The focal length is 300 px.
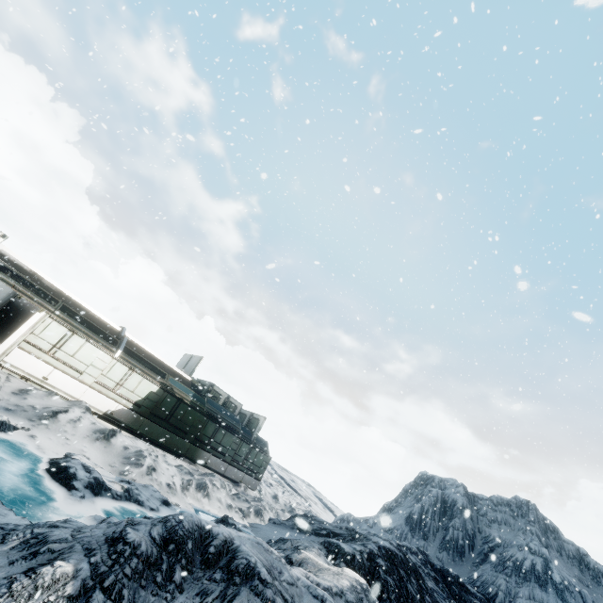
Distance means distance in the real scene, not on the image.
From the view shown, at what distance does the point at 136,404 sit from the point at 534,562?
3050cm

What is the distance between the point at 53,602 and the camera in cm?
309

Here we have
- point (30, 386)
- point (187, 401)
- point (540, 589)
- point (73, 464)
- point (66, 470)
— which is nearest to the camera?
point (66, 470)

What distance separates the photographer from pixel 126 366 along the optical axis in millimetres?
16938

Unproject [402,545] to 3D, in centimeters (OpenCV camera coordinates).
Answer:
(670, 1618, 1995)

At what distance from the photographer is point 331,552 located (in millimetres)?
12422

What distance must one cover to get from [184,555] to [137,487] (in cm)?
756

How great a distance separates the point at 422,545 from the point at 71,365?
104 ft

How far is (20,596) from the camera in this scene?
119 inches

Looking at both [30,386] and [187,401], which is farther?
[187,401]

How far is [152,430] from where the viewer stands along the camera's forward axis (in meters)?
17.8

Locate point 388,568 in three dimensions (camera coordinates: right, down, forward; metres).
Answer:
(3.66, 11.23, 12.67)

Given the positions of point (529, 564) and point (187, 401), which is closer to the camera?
point (187, 401)

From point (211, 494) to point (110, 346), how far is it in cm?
971

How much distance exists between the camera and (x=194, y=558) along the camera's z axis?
165 inches

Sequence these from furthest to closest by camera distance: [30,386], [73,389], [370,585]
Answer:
[73,389] → [30,386] → [370,585]

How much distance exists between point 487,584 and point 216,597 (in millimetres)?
29300

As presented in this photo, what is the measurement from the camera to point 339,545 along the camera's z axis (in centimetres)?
1270

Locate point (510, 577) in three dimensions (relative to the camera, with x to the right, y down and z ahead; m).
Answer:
(15.24, 20.12, 22.02)

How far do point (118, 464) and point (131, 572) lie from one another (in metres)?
9.98

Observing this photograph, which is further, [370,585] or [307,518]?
[307,518]

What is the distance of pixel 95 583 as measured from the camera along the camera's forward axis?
3.39 metres

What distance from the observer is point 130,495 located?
9.38 meters
